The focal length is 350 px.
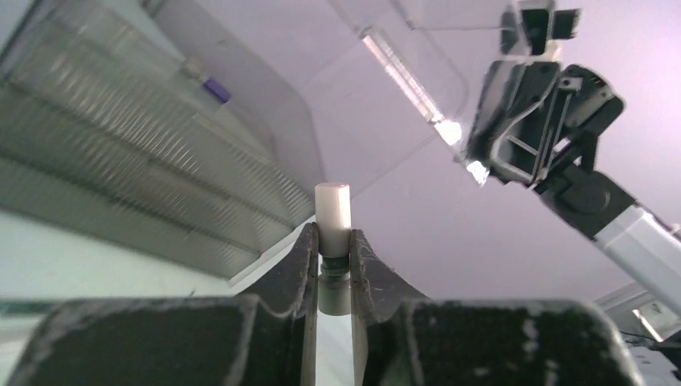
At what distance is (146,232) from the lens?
0.28m

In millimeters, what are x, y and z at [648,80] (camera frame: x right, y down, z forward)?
(483, -180, 540)

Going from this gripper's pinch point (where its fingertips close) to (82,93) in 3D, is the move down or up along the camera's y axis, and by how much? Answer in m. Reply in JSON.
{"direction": "up", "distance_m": 0.075}

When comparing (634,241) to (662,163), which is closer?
(634,241)

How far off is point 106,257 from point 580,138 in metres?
0.46

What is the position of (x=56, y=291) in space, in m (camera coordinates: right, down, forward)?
(-0.206, 0.070, 0.247)

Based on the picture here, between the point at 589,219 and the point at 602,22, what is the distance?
36.8 cm

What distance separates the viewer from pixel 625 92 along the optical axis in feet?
1.81

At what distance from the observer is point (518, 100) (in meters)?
0.27

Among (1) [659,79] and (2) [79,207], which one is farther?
(1) [659,79]

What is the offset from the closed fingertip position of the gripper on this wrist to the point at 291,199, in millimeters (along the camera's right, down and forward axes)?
(-43, -14, 149)

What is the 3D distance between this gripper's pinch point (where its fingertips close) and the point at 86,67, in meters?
0.17

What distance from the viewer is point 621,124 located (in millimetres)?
566

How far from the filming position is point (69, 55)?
0.597 feet

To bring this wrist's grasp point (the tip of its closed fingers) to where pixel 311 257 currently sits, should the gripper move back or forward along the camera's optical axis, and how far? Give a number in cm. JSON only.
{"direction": "back", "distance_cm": 4.3}

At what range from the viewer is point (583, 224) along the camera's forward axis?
1.148 ft

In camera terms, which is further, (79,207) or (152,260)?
(152,260)

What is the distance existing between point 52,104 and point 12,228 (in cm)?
11.8

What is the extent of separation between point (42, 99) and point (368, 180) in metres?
0.56

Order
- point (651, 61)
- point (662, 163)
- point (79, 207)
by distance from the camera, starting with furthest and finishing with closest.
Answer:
point (662, 163), point (651, 61), point (79, 207)

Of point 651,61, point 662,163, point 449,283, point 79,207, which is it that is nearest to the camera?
point 79,207

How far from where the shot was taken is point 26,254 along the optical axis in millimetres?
245

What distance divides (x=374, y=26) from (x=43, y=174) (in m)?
0.32

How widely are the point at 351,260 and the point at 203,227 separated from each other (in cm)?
22.6

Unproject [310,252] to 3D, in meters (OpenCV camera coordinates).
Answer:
(-0.010, 0.019, 0.110)

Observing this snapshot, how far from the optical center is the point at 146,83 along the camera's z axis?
20.6cm

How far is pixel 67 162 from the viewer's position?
22.0 cm
